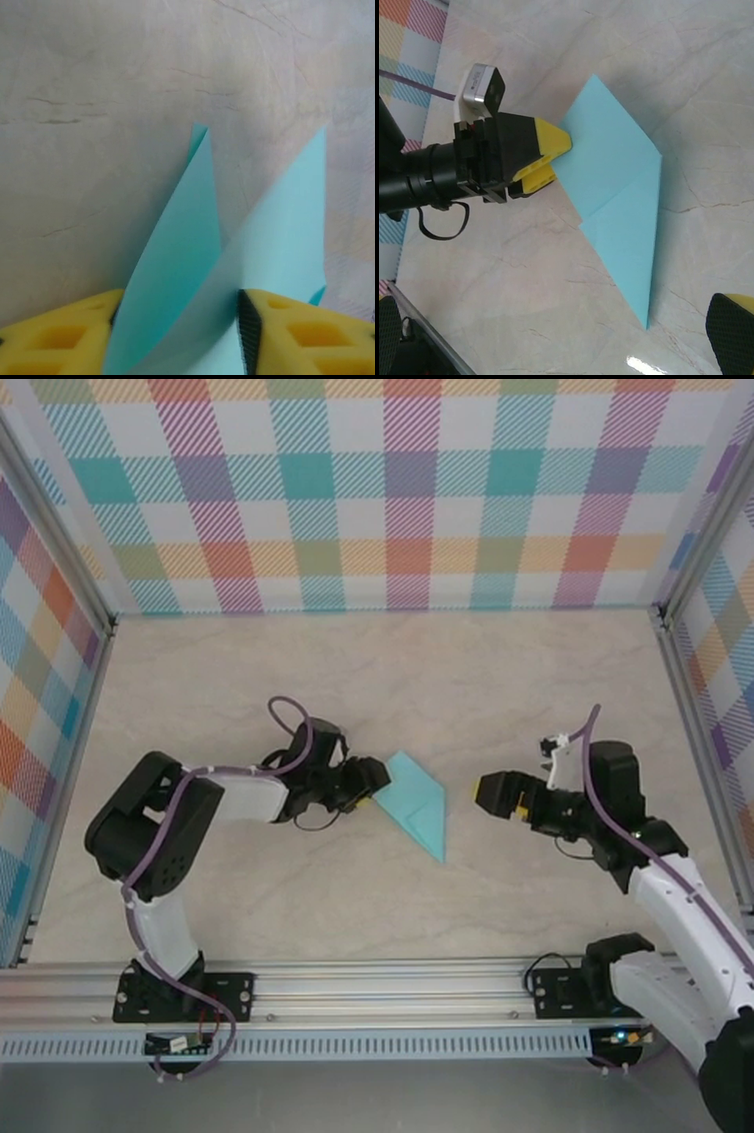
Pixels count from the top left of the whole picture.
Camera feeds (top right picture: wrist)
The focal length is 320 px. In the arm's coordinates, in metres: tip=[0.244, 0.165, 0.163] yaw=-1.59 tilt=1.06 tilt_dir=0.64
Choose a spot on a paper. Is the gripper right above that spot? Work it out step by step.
Paper: pixel (616, 175)
Spot straight below the gripper: (742, 297)
Gap right in the picture ~ -0.072 m
Gap up in the picture ~ 0.096 m
Picture right, in the arm's axes = (cos(yaw), sin(yaw)) = (cos(-1.59), sin(-1.59)) = (-0.019, -1.000)
Picture up, in the arm's axes = (-sin(yaw), cos(yaw)) = (1.000, -0.019)
Move = gap right * picture right + gap up * picture up = -0.072 * (-0.019, -1.000) + 0.096 * (1.000, -0.019) = (0.097, 0.070) m
Goal = tip + move = (0.244, 0.165) + (0.097, 0.070) = (0.341, 0.235) m
Distance to move = sqrt(0.097**2 + 0.070**2) = 0.120 m
Lined up (within 0.02 m)? 0.120 >= 0.02, so no
